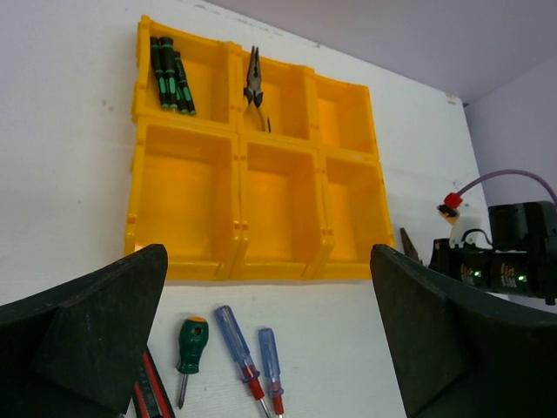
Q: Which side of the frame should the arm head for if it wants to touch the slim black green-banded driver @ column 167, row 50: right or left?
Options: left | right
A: left
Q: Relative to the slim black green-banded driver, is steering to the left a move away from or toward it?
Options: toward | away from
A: toward
